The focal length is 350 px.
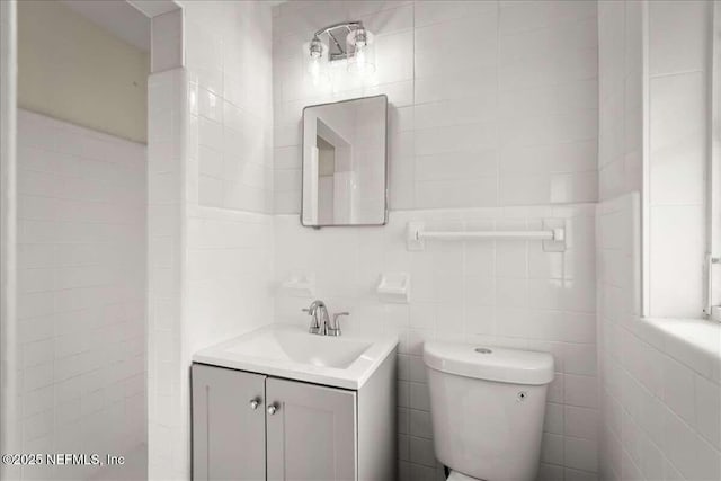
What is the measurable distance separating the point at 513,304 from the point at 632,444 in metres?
0.53

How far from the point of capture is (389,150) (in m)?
1.53

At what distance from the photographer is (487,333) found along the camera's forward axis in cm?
138

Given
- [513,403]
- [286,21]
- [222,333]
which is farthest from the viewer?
[286,21]

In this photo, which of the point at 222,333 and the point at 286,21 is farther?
the point at 286,21

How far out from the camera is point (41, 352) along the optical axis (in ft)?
5.19

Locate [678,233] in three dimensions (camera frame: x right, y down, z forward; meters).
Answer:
(0.79, -0.02, 0.86)

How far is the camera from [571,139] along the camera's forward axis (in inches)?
50.8

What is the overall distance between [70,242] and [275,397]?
1365 millimetres

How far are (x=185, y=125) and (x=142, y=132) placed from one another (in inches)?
42.7

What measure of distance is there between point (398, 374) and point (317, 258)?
63 centimetres

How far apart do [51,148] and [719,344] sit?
240 centimetres

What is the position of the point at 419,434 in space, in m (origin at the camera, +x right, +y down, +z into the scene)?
(0.25, 0.81, 1.46)

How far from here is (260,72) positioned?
5.44ft

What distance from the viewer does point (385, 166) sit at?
59.2 inches

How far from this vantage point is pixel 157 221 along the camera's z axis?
1255 mm

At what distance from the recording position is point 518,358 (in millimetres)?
1226

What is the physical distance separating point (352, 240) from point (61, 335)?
1.47 metres

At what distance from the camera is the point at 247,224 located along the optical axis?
1560 millimetres

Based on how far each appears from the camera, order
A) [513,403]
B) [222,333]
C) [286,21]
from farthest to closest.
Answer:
[286,21] > [222,333] > [513,403]

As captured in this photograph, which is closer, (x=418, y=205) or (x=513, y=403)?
(x=513, y=403)

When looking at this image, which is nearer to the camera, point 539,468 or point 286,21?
point 539,468

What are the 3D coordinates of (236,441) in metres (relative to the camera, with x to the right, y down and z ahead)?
(-0.43, 0.69, 1.19)
